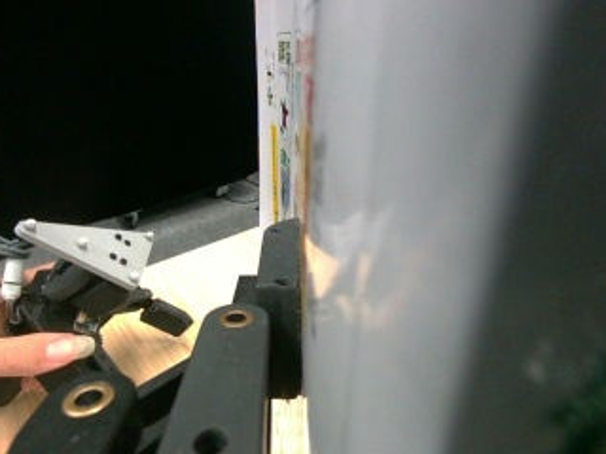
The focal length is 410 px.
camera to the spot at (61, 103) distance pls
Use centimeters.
That's 111.2 centimeters.
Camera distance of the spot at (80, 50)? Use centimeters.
Somewhere near 107.3 centimeters.
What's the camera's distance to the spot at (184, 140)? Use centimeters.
The depth is 141.8 centimeters.
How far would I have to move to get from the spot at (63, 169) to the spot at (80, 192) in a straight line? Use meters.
About 0.094 meters, straight-line.
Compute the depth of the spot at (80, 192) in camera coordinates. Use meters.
Somewhere near 1.279 meters.
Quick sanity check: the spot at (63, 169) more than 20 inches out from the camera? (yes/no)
yes
